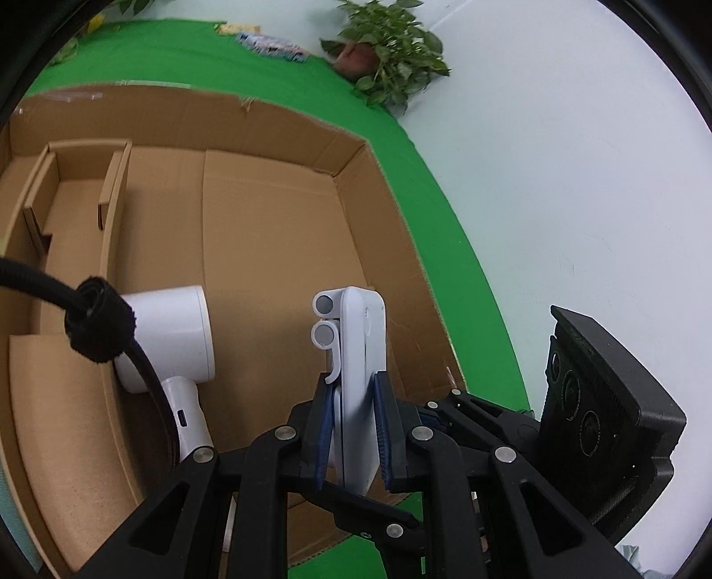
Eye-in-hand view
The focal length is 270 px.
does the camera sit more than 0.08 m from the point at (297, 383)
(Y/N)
Y.
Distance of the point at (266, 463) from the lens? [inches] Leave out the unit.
2.6
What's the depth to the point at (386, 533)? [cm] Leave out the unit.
8.3
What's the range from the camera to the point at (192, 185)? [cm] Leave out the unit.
19.2
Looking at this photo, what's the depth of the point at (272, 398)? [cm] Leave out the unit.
17.9
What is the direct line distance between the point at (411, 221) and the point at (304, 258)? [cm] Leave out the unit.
24.4
